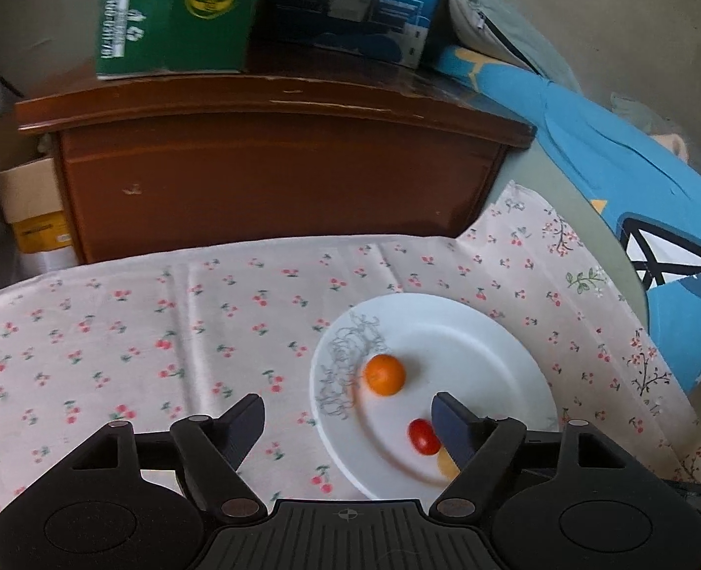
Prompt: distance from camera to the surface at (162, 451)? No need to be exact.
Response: The camera is 8 cm from the surface at (162, 451).

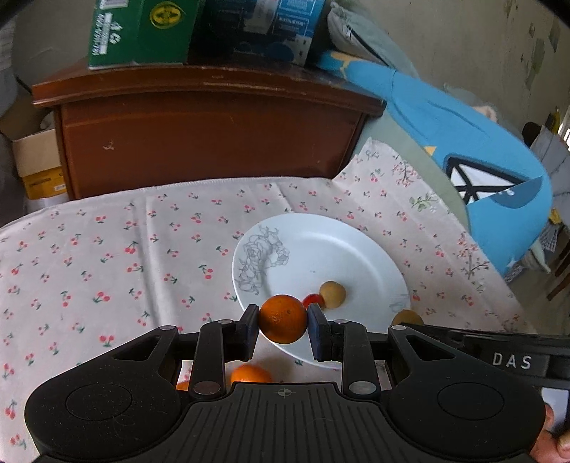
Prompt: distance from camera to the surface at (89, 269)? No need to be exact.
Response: The camera is 22 cm from the surface at (89, 269).

